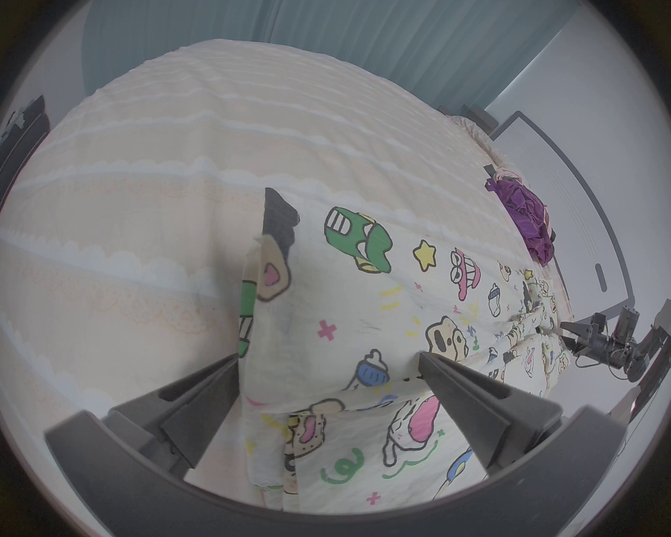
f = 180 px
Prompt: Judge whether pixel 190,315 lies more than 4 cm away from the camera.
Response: Yes

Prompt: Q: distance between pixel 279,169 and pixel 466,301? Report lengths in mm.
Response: Best guess: 190 mm.

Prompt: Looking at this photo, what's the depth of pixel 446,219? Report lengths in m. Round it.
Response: It's about 0.19 m away.

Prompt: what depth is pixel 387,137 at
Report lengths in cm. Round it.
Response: Estimated at 22 cm.

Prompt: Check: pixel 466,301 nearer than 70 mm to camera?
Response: No

